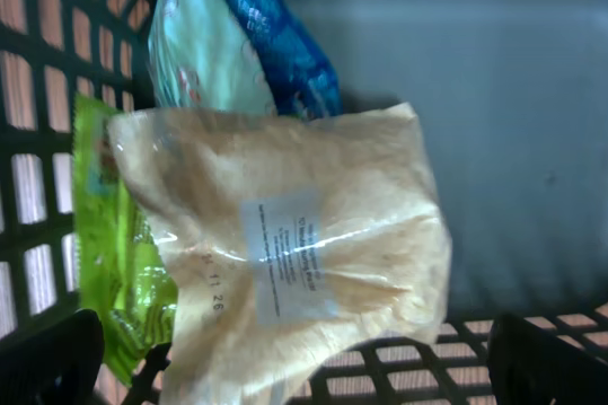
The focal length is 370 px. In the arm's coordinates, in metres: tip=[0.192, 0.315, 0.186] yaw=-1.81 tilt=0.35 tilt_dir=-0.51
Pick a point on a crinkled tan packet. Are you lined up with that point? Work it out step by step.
Crinkled tan packet: pixel (287, 202)
Spot straight below the gripper: (273, 260)
Error right in the image ≈ 0.006 m
Error up in the image ≈ 0.025 m
Image right, in the arm's axes = (cos(yaw), sin(yaw)) = (cos(-1.81), sin(-1.81)) = (-0.237, -0.972)
Image up, in the arm's axes = (-sin(yaw), cos(yaw)) = (0.972, -0.237)
Move = error right * image right + error up * image up = 0.006 * (-0.237, -0.972) + 0.025 * (0.972, -0.237) = (0.023, -0.012) m
Goal = tip + move = (0.192, 0.315) + (0.023, -0.012) = (0.215, 0.303) m
Length of the move = sqrt(0.023^2 + (-0.012)^2) = 0.026 m
Lined up (within 0.02 m)? 0.026 >= 0.02, so no
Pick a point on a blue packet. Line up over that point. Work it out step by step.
Blue packet: pixel (302, 81)
Spot straight below the gripper: (273, 260)
Error right in the image ≈ 0.020 m
Error up in the image ≈ 0.090 m
Image right, in the arm's axes = (cos(yaw), sin(yaw)) = (cos(-1.81), sin(-1.81)) = (-0.237, -0.972)
Image up, in the arm's axes = (-sin(yaw), cos(yaw)) = (0.972, -0.237)
Move = error right * image right + error up * image up = 0.020 * (-0.237, -0.972) + 0.090 * (0.972, -0.237) = (0.083, -0.041) m
Goal = tip + move = (0.192, 0.315) + (0.083, -0.041) = (0.275, 0.274) m
Length of the move = sqrt(0.083^2 + (-0.041)^2) = 0.093 m
Lined up before moving (within 0.02 m)? 0.093 >= 0.02, so no
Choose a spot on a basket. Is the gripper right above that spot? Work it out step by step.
Basket: pixel (64, 43)
Spot straight below the gripper: (273, 260)
Error right in the image ≈ -0.093 m
Error up in the image ≈ 0.095 m
Image right, in the arm's axes = (cos(yaw), sin(yaw)) = (cos(-1.81), sin(-1.81)) = (-0.237, -0.972)
Image up, in the arm's axes = (-sin(yaw), cos(yaw)) = (0.972, -0.237)
Move = error right * image right + error up * image up = -0.093 * (-0.237, -0.972) + 0.095 * (0.972, -0.237) = (0.114, 0.068) m
Goal = tip + move = (0.192, 0.315) + (0.114, 0.068) = (0.306, 0.383) m
Length of the move = sqrt(0.114^2 + 0.068^2) = 0.133 m
Lined up (within 0.02 m)? 0.133 >= 0.02, so no
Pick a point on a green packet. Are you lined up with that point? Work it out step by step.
Green packet: pixel (129, 291)
Spot straight below the gripper: (273, 260)
Error right in the image ≈ -0.073 m
Error up in the image ≈ -0.024 m
Image right, in the arm's axes = (cos(yaw), sin(yaw)) = (cos(-1.81), sin(-1.81)) = (-0.237, -0.972)
Image up, in the arm's axes = (-sin(yaw), cos(yaw)) = (0.972, -0.237)
Move = error right * image right + error up * image up = -0.073 * (-0.237, -0.972) + (-0.024) * (0.972, -0.237) = (-0.006, 0.077) m
Goal = tip + move = (0.192, 0.315) + (-0.006, 0.077) = (0.186, 0.392) m
Length of the move = sqrt((-0.006)^2 + 0.077^2) = 0.077 m
Lined up (within 0.02 m)? 0.077 >= 0.02, so no
